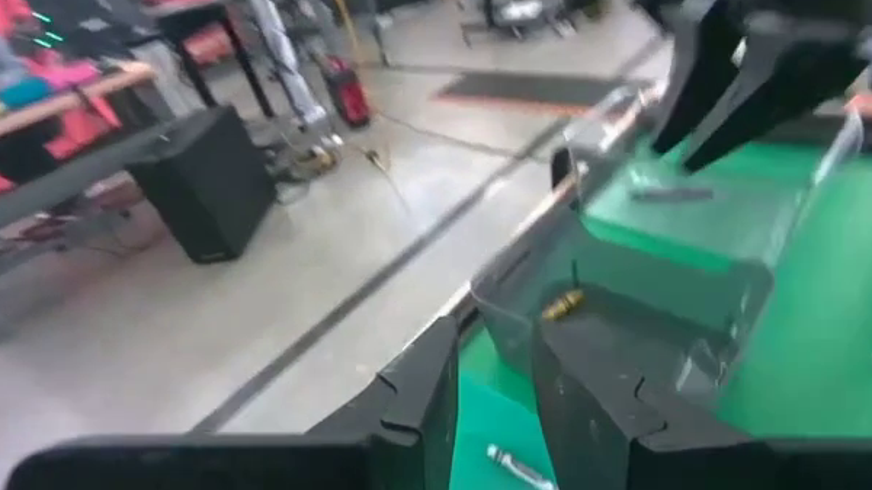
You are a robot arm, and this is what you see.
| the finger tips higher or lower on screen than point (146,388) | higher |
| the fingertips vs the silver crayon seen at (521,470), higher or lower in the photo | higher |
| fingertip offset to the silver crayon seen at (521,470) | 1.5 inches to the right / 8.0 inches down / 6.5 inches forward |
